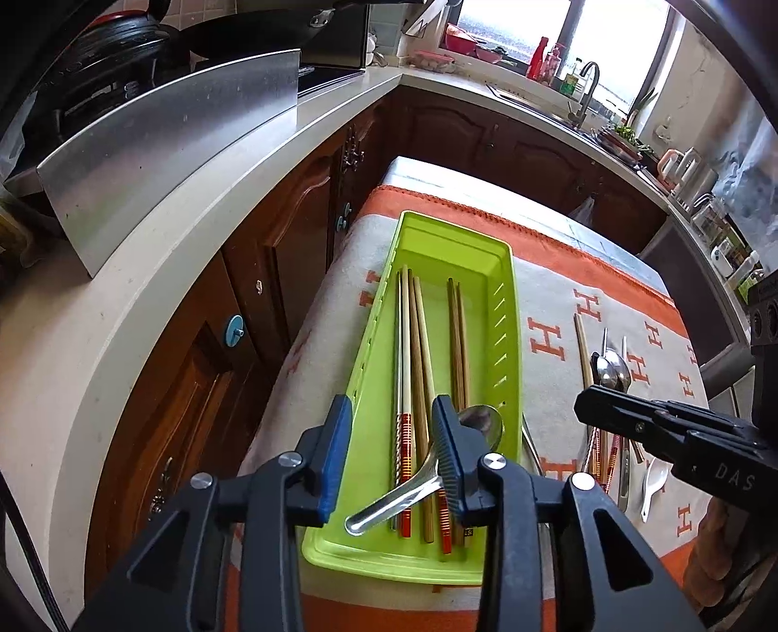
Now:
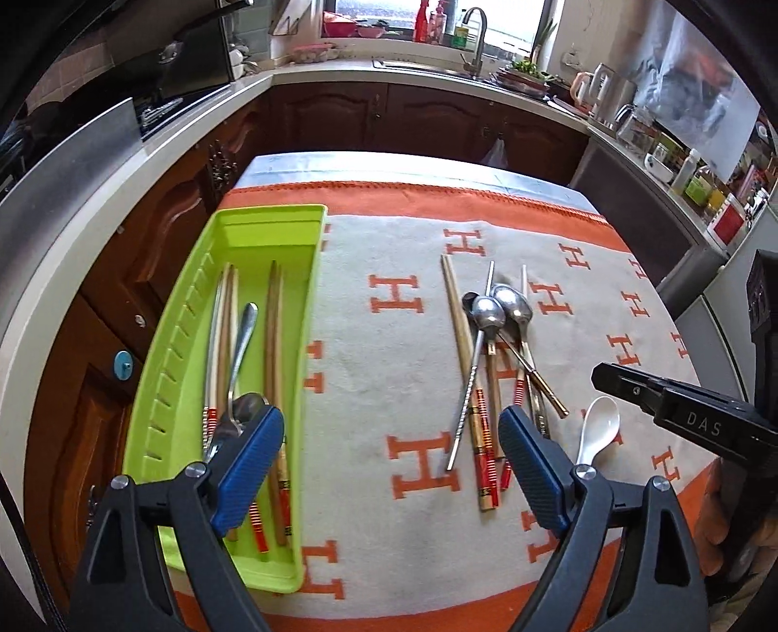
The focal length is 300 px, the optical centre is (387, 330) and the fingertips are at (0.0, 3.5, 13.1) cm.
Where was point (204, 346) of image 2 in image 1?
[389, 347]
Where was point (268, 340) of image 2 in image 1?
[456, 356]
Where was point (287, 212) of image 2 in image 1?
[467, 236]
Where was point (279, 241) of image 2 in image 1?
[455, 261]
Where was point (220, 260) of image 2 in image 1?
[397, 260]
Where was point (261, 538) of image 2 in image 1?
[447, 541]
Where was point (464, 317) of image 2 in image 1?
[590, 371]
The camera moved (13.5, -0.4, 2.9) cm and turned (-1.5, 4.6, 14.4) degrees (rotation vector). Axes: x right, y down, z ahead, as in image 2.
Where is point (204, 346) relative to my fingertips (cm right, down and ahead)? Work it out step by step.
Match in image 1: (389, 347)
Lens distortion: too large to triangulate
Estimated depth: about 21.3 cm
Right of the camera: about -15.0 cm
Down from the camera: about 1.4 cm
From the fingertips = (right, down, depth) - fingertips = (-15.0, 1.4, 21.3) - (0.0, 3.5, 13.1) = (-15.0, -2.1, 8.2) cm
Between the fingers? no
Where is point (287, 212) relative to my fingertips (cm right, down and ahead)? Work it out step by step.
Match in image 1: (467, 236)
Lens distortion: too large to triangulate
Estimated depth: about 26.1 cm
Right of the camera: about -9.6 cm
Down from the camera: about -11.3 cm
From the fingertips = (right, down, depth) - fingertips = (-9.6, -11.3, 26.1) - (0.0, 3.5, 13.1) = (-9.6, -14.8, 13.0) cm
Between the fingers? no
